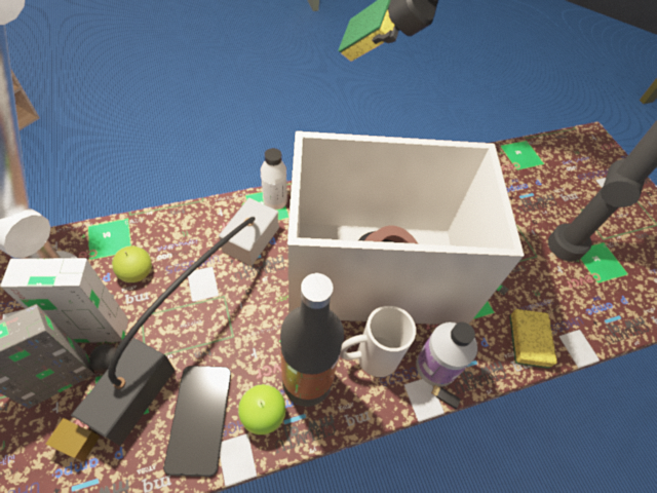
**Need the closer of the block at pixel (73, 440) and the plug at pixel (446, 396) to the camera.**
the block

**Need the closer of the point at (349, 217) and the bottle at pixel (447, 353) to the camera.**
the bottle at pixel (447, 353)

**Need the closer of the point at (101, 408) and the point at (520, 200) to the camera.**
the point at (101, 408)

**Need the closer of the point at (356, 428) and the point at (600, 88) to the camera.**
the point at (356, 428)

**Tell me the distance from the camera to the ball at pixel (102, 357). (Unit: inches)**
about 25.8 inches

